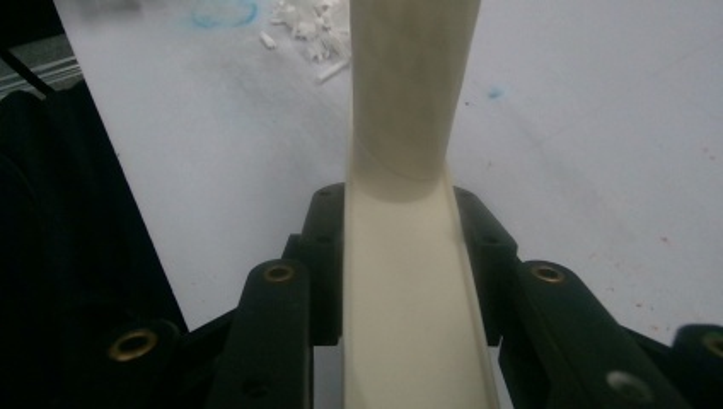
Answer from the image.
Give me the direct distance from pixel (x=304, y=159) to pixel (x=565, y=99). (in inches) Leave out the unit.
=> 7.2
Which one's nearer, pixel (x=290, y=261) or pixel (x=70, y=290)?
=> pixel (x=290, y=261)
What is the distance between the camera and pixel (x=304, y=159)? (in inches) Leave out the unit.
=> 8.5
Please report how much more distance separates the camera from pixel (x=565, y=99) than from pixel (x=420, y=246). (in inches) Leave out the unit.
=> 6.6
